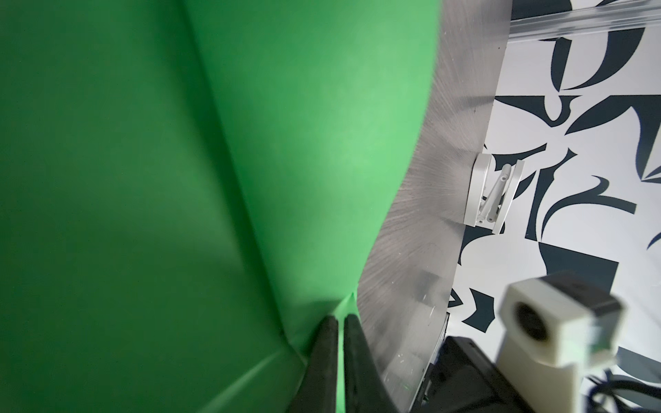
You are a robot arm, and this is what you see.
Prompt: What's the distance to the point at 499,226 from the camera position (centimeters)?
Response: 47.4 centimeters

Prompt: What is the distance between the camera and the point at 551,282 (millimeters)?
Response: 131 millimeters

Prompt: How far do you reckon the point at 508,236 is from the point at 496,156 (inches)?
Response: 7.9 inches

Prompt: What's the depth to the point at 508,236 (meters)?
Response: 0.601 meters

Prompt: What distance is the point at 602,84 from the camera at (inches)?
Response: 19.9 inches

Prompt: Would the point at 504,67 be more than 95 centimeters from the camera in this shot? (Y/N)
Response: N

